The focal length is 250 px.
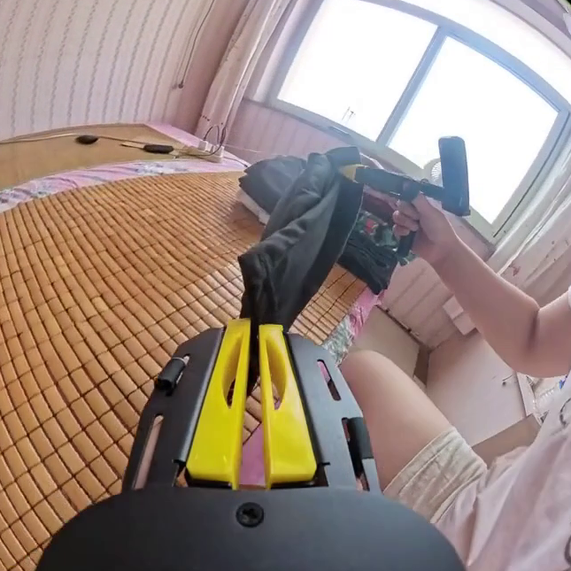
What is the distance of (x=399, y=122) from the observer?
1554 millimetres

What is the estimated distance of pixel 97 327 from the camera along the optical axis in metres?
0.337

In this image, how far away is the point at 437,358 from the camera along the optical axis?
5.339 feet

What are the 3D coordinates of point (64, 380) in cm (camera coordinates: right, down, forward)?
(-31.6, 12.5, 24.8)

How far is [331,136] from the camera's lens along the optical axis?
65.92 inches

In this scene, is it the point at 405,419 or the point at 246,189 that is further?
the point at 246,189

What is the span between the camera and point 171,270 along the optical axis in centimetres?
51.3

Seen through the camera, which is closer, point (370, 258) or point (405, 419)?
point (405, 419)

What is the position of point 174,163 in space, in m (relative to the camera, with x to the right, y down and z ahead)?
(-0.499, -0.588, 1.031)

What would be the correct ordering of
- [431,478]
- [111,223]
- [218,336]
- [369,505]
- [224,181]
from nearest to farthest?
[369,505], [218,336], [431,478], [111,223], [224,181]

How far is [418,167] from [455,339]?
1.243 metres

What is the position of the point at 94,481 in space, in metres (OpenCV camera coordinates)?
(-0.229, 0.230, 0.180)

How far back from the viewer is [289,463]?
2.24 inches

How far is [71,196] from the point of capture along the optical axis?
564 millimetres

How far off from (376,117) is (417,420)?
6.663ft

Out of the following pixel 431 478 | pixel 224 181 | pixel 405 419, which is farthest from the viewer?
pixel 224 181

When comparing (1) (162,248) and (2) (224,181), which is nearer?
(1) (162,248)

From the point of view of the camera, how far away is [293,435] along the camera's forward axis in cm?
6.5

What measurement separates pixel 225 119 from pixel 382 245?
1771 millimetres

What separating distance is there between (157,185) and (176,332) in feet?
2.155

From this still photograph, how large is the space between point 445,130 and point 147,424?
7.156 ft

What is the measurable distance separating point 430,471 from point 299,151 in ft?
6.638

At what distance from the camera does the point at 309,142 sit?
5.769 ft
